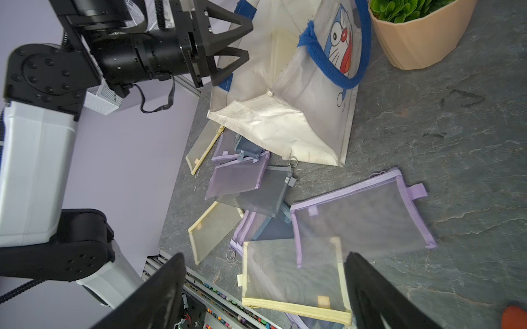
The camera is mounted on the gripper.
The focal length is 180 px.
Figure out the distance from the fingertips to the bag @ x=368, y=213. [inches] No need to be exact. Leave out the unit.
12
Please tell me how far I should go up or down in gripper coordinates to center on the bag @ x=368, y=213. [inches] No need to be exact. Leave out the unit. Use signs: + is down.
5
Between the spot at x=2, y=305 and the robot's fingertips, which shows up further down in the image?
the spot at x=2, y=305
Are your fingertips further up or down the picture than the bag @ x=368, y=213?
down
